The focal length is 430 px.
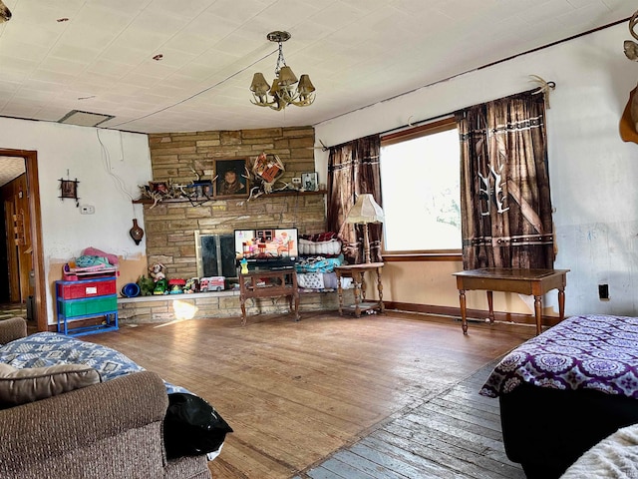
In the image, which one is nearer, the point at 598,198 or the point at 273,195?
the point at 598,198

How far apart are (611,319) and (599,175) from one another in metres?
1.86

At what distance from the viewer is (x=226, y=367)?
11.0ft

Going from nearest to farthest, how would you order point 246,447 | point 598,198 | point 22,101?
1. point 246,447
2. point 598,198
3. point 22,101

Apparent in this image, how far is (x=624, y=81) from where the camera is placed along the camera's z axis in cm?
346

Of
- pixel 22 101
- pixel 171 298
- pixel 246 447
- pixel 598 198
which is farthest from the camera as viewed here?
pixel 171 298

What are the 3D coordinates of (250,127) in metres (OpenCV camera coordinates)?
(-0.93, -1.53, 5.89)

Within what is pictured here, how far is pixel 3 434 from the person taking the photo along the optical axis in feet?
3.78

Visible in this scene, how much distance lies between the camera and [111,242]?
221 inches

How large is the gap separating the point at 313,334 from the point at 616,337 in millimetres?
2747

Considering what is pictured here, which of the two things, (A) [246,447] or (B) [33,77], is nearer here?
(A) [246,447]

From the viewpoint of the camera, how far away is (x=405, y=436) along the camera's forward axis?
6.90 ft

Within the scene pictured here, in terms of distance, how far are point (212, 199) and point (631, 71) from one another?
467 centimetres

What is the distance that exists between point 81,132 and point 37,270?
178 cm

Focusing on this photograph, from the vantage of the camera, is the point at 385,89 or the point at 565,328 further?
the point at 385,89

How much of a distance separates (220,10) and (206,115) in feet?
8.13

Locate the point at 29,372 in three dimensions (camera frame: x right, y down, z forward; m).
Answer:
(-0.90, 0.42, 1.35)

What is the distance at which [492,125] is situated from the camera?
415 centimetres

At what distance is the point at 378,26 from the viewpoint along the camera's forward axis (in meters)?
3.29

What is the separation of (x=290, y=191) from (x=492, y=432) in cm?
426

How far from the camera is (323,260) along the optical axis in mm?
5332

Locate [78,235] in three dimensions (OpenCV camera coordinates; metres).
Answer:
(-2.99, -0.06, 5.37)

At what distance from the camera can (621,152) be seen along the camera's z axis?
350 cm
